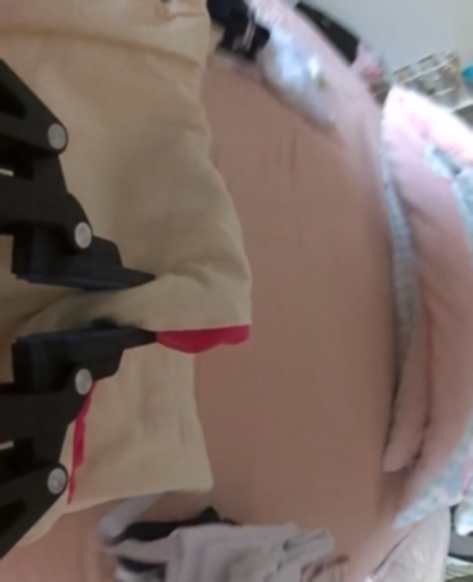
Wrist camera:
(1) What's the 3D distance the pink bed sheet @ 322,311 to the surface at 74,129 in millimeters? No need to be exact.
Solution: 323
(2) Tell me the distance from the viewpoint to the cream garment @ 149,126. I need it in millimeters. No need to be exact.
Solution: 200
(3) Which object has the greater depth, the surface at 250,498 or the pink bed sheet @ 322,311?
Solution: pink bed sheet @ 322,311
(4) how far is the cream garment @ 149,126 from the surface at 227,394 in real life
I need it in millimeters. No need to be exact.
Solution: 211
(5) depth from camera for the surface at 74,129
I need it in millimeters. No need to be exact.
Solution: 171
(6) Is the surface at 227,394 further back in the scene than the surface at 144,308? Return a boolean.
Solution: true
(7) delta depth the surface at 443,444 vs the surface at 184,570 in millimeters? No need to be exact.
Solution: 256
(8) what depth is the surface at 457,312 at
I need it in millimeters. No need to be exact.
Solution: 443
